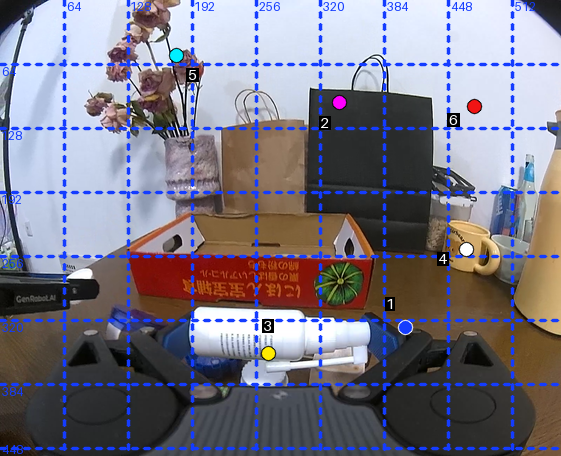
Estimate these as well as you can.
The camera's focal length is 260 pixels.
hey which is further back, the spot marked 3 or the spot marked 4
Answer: Comparing the spot marked 3 with the spot marked 4, the object at greater depth is the spot marked 4.
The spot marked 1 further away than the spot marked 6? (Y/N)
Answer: N
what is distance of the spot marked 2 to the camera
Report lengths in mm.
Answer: Seen from the camera, the spot marked 2 lies at a depth of 438 millimeters.
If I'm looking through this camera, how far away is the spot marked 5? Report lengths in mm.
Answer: The distance between the camera and the spot marked 5 comes out to 374 millimeters.
